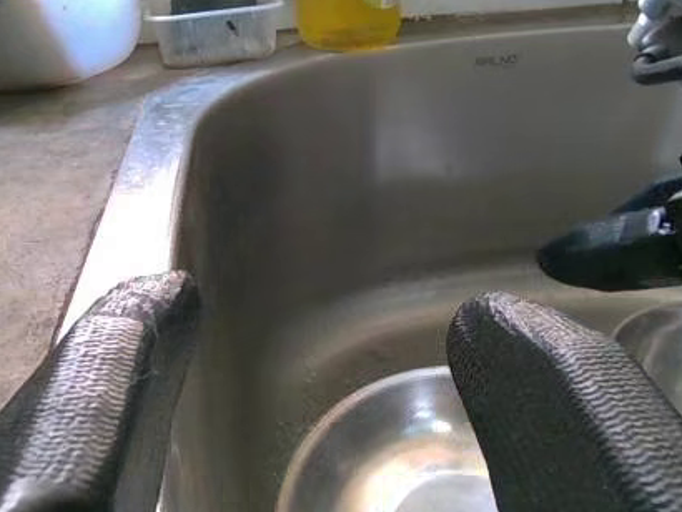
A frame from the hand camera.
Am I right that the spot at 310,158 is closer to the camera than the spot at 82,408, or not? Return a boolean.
False
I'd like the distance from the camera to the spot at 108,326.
That's 7.4 centimeters.
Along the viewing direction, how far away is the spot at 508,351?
The depth is 9.2 centimeters.
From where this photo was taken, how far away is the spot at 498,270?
Roughly 52.8 centimeters.
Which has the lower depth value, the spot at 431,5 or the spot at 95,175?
That would be the spot at 95,175.
